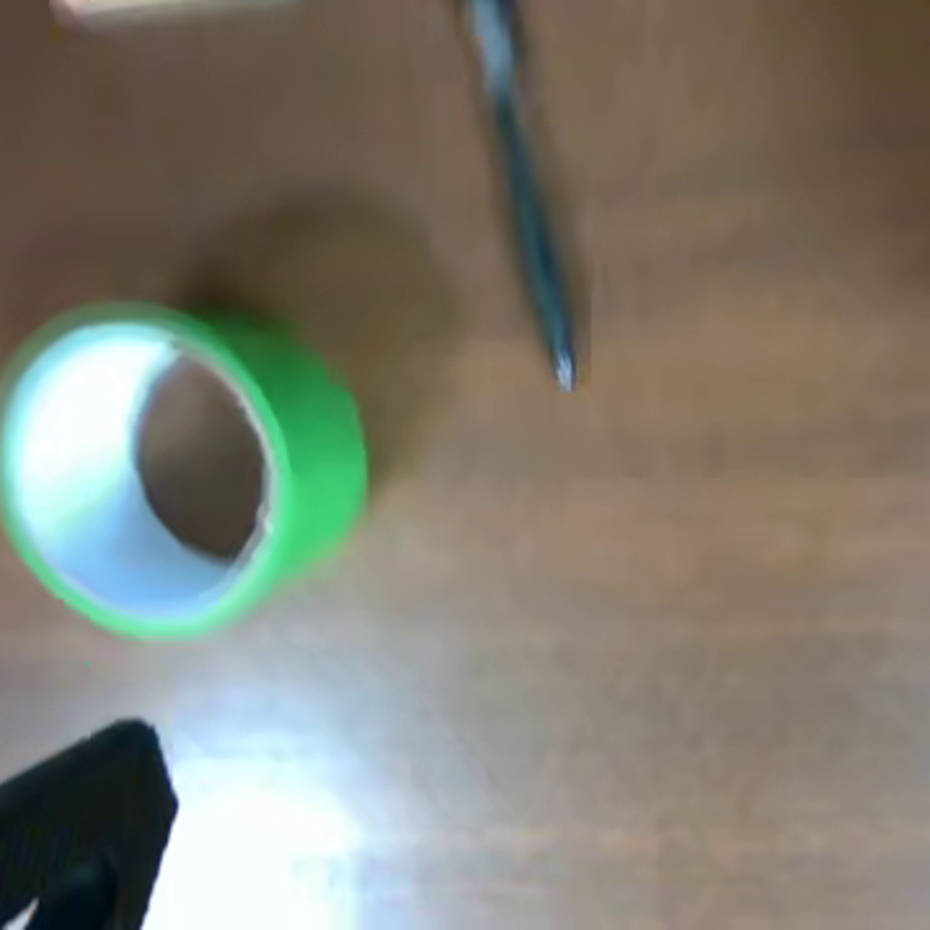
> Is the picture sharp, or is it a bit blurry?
The picture is rather blurry, with soft edges and little fine detail.
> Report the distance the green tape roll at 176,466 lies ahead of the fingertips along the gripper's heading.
0.176m.
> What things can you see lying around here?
A tape roll, a slim dark pointed tool, a black object at the lower left corner and a pale object at the top edge, on a brown surface.
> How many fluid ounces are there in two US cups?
Two US cups hold 16 US fluid ounces.
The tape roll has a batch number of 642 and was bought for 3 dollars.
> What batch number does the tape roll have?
642
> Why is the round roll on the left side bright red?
It's green, not red.
